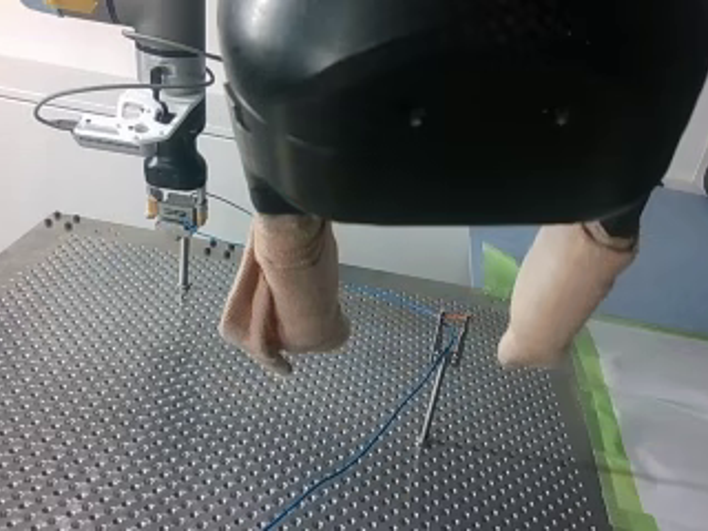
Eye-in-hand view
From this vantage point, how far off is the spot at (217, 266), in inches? 39.9 in
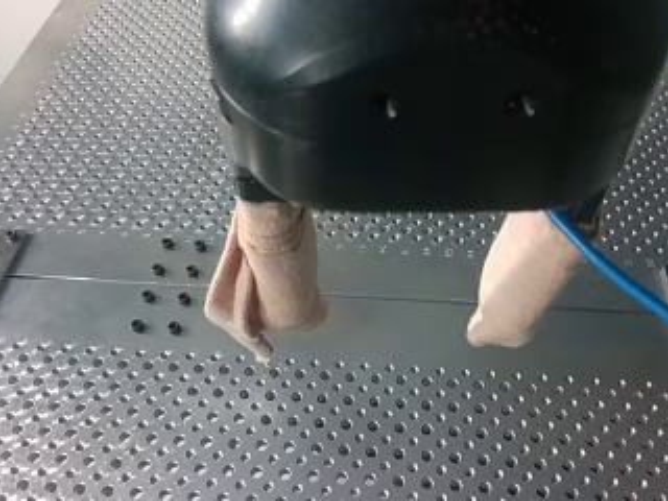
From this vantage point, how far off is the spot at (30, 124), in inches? 28.4 in
